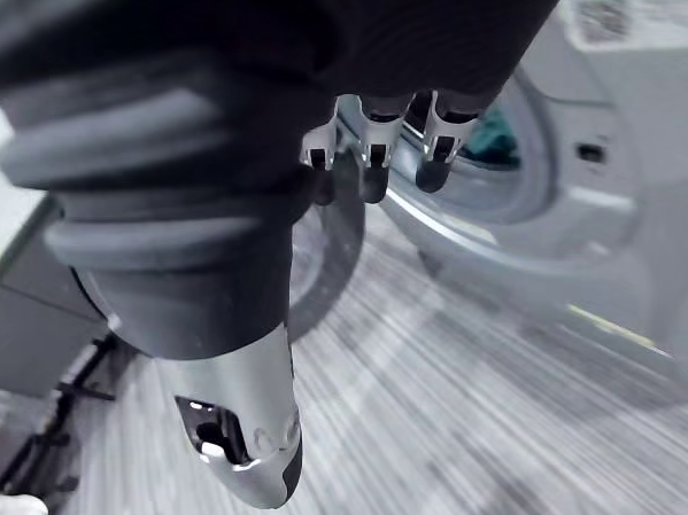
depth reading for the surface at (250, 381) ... 7 centimetres.
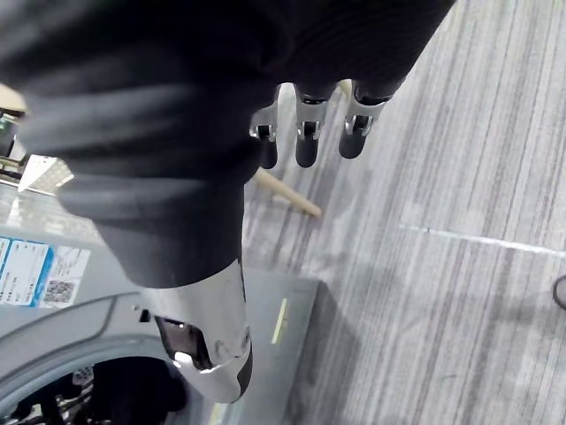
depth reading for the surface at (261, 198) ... 90 centimetres.
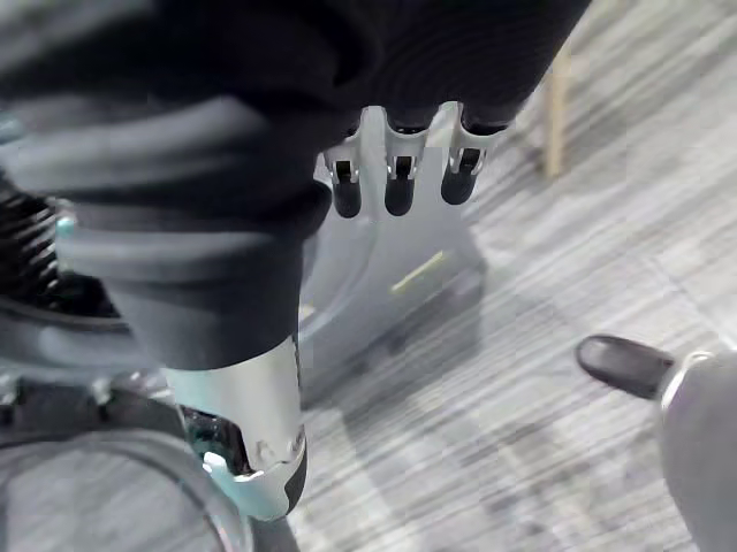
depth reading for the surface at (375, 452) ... 64 centimetres.
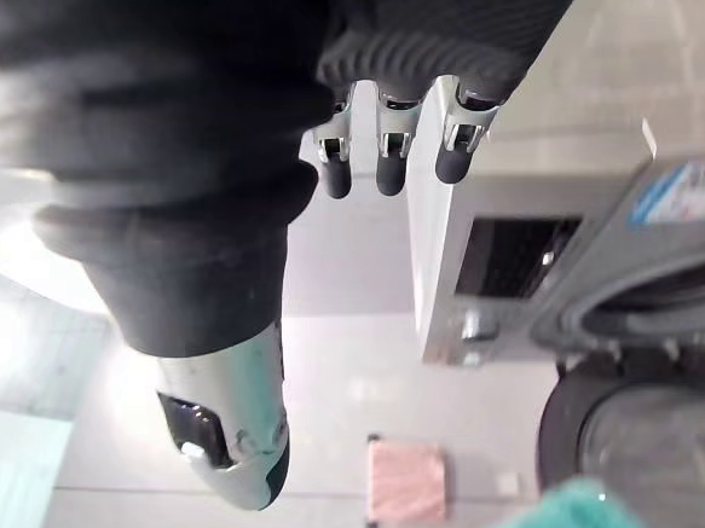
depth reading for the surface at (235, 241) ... 5 centimetres.
